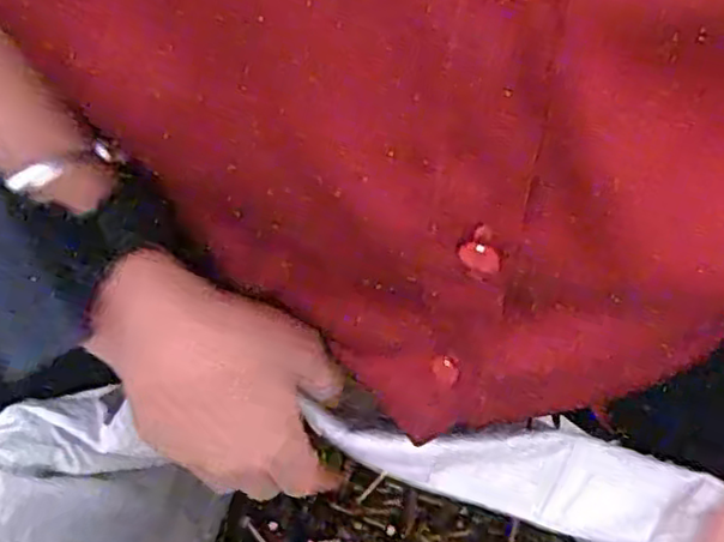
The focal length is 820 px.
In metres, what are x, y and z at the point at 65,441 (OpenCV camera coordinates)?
(-0.147, 0.086, 0.406)

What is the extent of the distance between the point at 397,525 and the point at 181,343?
1.072 ft

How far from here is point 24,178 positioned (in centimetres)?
32.1

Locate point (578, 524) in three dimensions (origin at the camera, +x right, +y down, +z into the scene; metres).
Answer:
(0.105, 0.124, 0.386)

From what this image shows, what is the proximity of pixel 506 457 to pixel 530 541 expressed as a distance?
0.26 meters

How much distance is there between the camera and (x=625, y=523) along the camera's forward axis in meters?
0.38

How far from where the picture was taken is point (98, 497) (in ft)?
1.42

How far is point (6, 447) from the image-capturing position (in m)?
0.39

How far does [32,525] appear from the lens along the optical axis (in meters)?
0.38

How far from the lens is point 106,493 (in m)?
0.44

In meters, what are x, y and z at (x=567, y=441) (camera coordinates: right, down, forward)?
(0.100, 0.083, 0.388)

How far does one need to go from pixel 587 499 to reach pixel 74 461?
0.26 meters

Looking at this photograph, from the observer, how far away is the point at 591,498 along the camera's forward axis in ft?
1.26

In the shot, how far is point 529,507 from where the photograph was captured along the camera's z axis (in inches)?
15.36

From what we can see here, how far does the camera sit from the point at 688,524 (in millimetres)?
383

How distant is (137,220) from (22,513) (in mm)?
155
